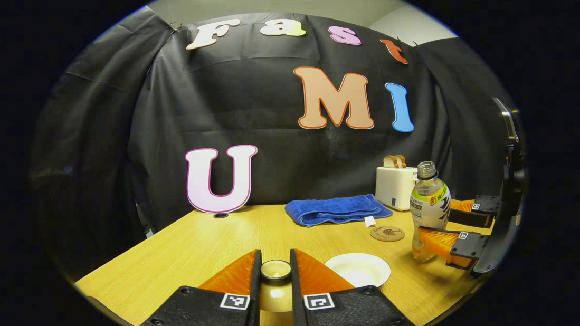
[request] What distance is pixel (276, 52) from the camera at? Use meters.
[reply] 0.660 m
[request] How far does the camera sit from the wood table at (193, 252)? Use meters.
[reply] 0.256 m
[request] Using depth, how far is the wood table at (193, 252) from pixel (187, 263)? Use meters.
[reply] 0.047 m
